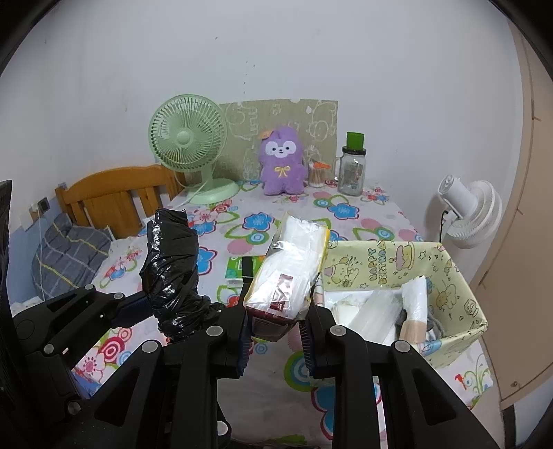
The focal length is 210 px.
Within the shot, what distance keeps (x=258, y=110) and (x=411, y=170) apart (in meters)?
0.600

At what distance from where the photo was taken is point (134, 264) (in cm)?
38.5

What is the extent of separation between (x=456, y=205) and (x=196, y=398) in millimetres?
849

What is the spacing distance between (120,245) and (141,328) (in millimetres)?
498

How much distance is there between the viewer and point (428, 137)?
579 mm

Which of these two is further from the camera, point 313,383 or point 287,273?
point 313,383

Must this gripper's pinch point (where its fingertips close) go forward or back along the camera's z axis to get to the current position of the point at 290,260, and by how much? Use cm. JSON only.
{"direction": "back", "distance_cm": 4.7}

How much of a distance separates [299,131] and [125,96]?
0.708 metres

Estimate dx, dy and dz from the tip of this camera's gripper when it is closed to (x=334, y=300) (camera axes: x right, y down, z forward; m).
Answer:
(0.084, 0.055, 0.160)

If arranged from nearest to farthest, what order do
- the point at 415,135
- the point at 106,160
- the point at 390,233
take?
the point at 390,233, the point at 415,135, the point at 106,160

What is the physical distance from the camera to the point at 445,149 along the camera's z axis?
0.586 m

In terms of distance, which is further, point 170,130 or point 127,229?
point 127,229

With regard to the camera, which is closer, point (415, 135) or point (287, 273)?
point (287, 273)

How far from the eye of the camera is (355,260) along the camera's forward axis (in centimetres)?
26.6

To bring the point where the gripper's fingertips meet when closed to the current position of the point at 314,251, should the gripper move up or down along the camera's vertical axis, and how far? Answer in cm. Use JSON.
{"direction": "up", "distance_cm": 3.1}

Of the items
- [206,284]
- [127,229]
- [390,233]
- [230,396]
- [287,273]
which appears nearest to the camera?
[287,273]

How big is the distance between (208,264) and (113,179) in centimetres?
73.5

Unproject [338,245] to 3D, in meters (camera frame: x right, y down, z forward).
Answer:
(0.080, 0.010, 0.258)

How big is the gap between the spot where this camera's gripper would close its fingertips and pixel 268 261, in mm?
54

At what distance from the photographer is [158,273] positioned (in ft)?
0.339

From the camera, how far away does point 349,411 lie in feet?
0.129

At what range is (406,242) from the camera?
25.0 cm

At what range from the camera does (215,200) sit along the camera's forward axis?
23.93 inches

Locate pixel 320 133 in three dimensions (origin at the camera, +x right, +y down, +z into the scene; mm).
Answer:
(150, -342, 637)

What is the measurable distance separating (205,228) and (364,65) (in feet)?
2.308

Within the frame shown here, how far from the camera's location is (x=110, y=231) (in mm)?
842

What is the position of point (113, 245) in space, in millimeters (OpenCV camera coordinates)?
(-613, 32, 641)
